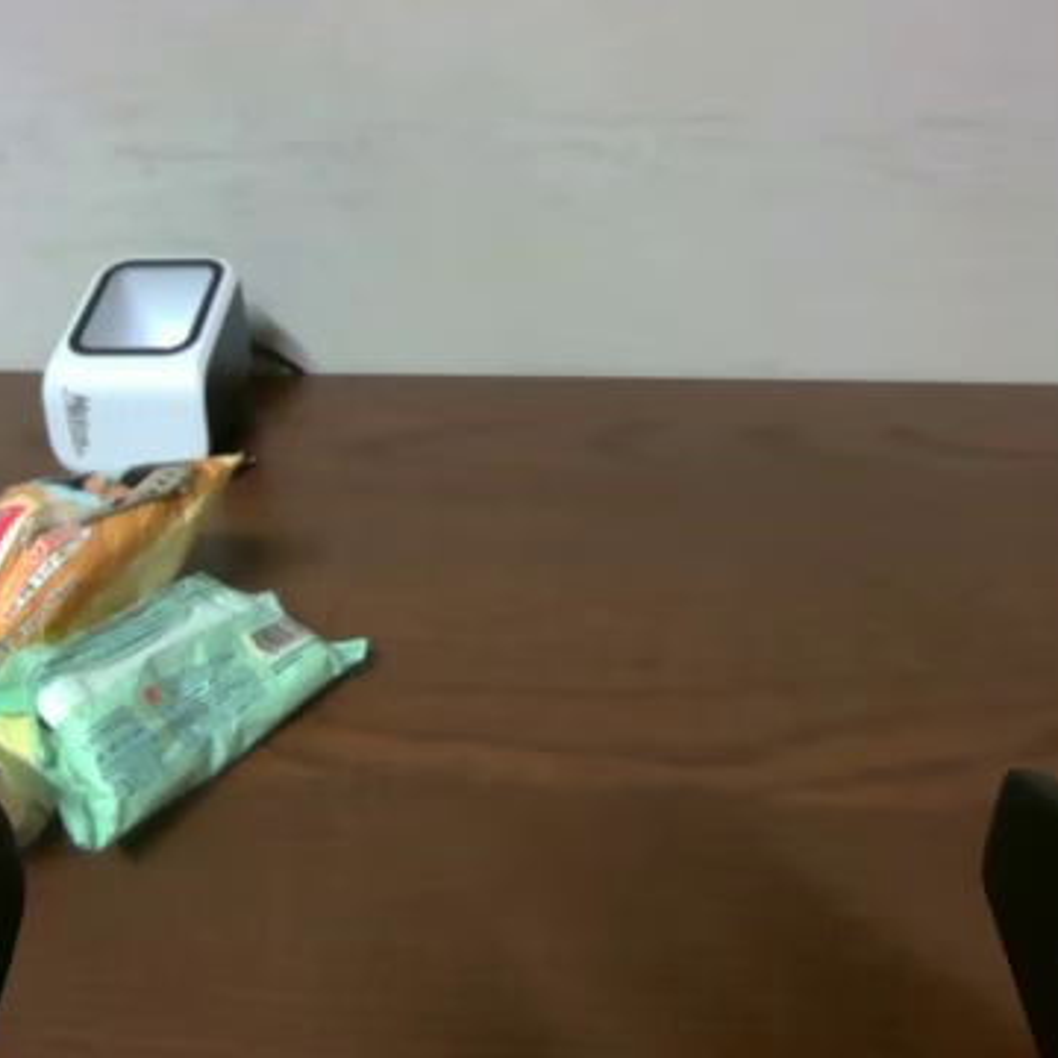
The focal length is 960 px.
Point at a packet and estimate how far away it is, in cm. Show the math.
Pixel: (160, 692)
Edges: (132, 612), (232, 761)
Size in pixels = √((232 - 132)² + (761 - 612)²) = 179 px
Actual size ≈ 6.4 cm
Distance from the camera = focal length × actual size / size in pixels = 960 × 6.4 / 179 = 34.3 cm
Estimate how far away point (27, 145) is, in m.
0.569
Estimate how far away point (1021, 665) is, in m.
0.359
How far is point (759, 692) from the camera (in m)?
0.351
